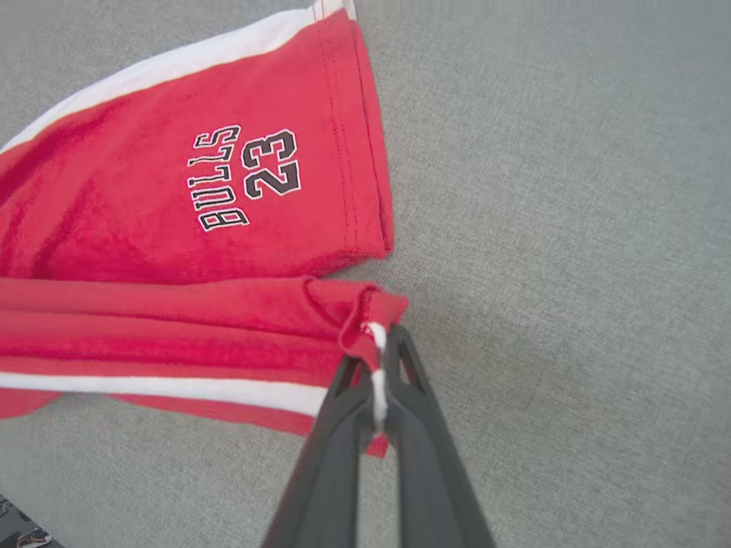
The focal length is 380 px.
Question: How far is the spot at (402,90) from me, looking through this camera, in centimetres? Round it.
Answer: I'd say 20 centimetres.

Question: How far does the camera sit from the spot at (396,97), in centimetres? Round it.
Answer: It's about 20 centimetres away.

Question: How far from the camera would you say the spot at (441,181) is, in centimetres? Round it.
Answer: It's roughly 19 centimetres from the lens.

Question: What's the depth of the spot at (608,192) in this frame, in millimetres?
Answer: It's about 177 millimetres away.

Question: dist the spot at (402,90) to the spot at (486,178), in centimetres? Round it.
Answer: It's about 7 centimetres.

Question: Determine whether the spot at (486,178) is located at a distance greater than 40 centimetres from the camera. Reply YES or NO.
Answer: NO

